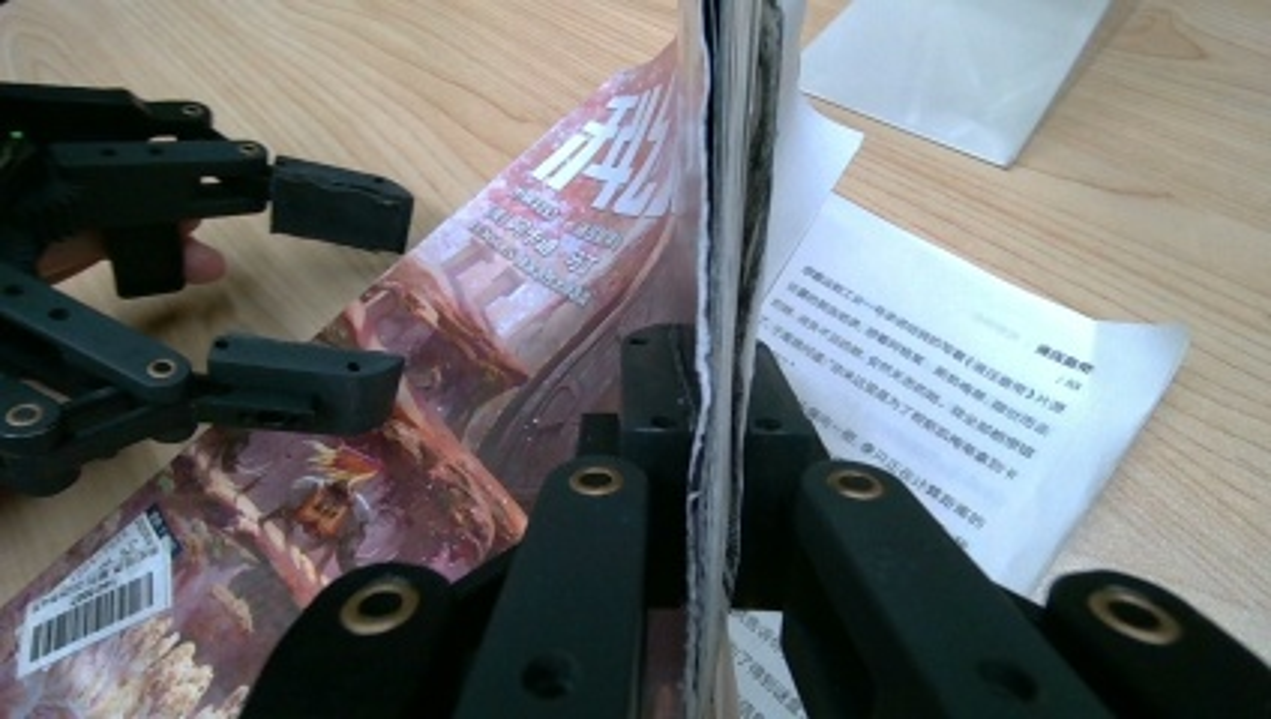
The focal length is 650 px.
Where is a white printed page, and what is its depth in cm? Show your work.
Location: (930, 360)
Opposite edges: (787, 261), (1109, 469)
Apparent size = sqrt((1109 - 787)^2 + (469 - 261)^2) = 383 px
Real size ≈ 9.5 cm
Depth = focal length * real size / apparent size = 650 * 9.5 / 383 = 16.1 cm
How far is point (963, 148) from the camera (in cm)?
20.2
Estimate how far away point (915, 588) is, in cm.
5.6
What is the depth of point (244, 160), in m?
0.185
